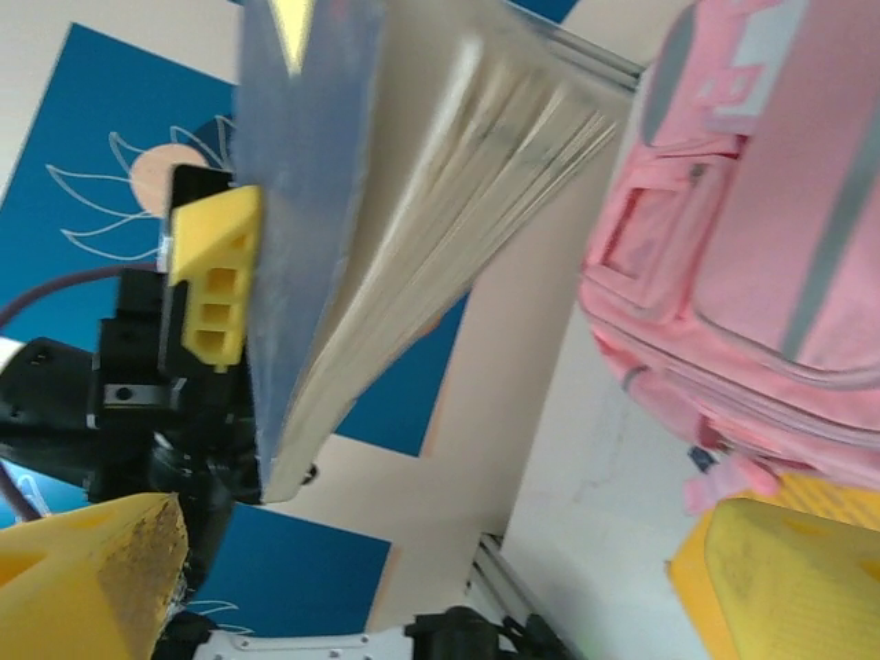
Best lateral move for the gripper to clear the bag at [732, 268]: left.
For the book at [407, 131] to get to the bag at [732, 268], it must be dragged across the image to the right.
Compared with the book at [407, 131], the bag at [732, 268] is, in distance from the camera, farther.
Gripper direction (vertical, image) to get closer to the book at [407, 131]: up.
